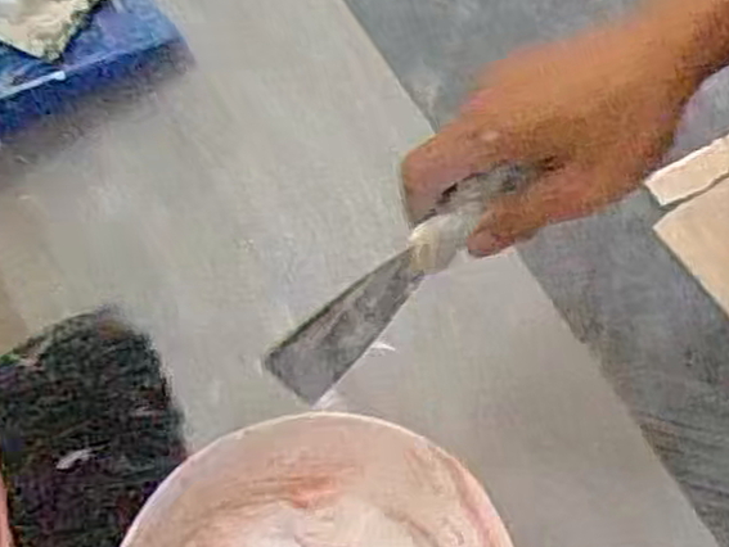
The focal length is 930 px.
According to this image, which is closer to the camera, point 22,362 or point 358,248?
point 22,362

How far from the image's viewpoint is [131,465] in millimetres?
588

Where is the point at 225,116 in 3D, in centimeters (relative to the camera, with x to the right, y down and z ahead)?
(-9.9, -11.3, 67.6)

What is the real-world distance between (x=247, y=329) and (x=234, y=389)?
41 millimetres

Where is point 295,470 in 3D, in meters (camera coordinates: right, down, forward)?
(-0.042, 0.121, 0.580)

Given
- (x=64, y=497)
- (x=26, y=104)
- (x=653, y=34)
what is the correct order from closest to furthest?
(x=653, y=34), (x=64, y=497), (x=26, y=104)

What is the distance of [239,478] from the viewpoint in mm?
565

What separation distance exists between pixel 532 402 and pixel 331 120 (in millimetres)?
250

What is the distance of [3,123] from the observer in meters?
0.648

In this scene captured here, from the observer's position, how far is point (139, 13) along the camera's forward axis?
0.696 m

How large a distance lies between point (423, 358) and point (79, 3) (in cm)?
36.8

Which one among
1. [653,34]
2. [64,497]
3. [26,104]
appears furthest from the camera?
[26,104]

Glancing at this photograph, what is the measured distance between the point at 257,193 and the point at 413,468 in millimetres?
226

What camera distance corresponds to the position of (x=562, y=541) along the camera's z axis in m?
0.587

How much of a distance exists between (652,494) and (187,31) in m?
0.459

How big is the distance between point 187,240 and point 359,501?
0.212 meters

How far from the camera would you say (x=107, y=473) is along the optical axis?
57.8 centimetres

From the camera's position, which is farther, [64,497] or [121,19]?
[121,19]

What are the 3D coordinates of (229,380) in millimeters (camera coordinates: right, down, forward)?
(-89, 71, 628)

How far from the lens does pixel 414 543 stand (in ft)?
1.891

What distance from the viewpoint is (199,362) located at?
0.628 m

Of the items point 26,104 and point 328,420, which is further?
point 26,104

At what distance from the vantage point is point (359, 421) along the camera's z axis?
559 millimetres
